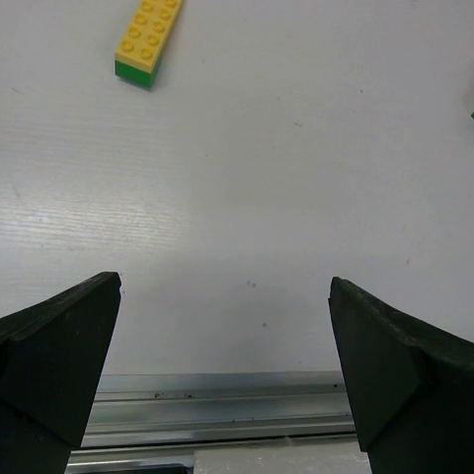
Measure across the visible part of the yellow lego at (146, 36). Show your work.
Real size ≈ 3.2 cm
Opposite edges: (126, 29), (164, 43)
Size in the image = √((164 - 126)² + (43 - 29)²) = 40 px
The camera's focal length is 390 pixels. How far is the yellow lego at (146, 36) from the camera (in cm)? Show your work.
Depth = focal length × real size / size in the image = 390 × 3.2 / 40 = 31.2 cm
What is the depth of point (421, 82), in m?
0.40
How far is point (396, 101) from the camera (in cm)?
39.5
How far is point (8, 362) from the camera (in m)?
0.08
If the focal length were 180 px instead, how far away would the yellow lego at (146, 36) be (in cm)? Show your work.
Depth = focal length × real size / size in the image = 180 × 3.2 / 40 = 14.4 cm
